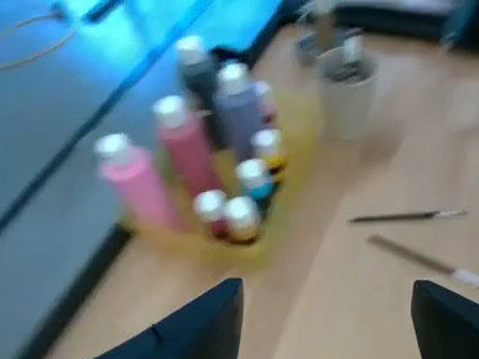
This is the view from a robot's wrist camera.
The white cap at pixel x=171, y=112 lies ahead of the gripper tips, along the gripper axis, by 0.333 m.
In the end effector's frame, the white cap at pixel x=171, y=112's up/down displacement from the approach line is 0.026 m up.
The sideways correction needed to align the end effector with the cup at pixel x=348, y=97 is 0.062 m to the right.
The camera sees the cup at pixel x=348, y=97 at a depth of 0.506 m.
To be in line with the white cap at pixel x=171, y=112, the fingertips should slide 0.134 m to the left.
